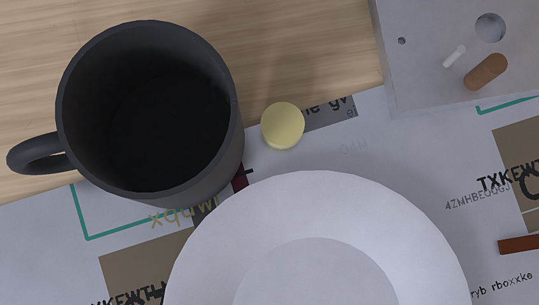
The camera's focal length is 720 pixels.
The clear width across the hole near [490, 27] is 1.7 centimeters.
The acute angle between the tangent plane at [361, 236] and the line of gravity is 64 deg.
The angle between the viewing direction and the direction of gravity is 7 deg.
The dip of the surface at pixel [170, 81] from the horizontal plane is 0 deg.
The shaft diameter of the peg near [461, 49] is 0.5 centimeters.
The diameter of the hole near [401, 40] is 0.4 centimeters.
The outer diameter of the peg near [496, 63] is 1.1 centimeters.
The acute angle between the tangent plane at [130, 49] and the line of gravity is 0 deg.
